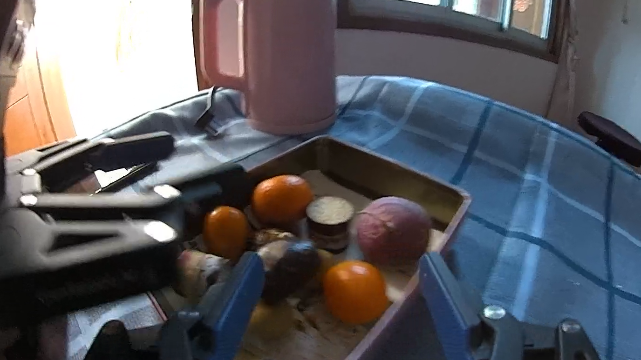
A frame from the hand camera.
width of the purple round fruit near (392, 232)? A rough figure will do. around 5 cm
Roughly how far is the dark brown fruit near (292, 270) from the purple round fruit near (392, 232) in the actual scene? A rough figure will do. around 6 cm
How far does the camera sit from the dark brown fruit near (292, 270)? A rough figure will do. around 14 cm
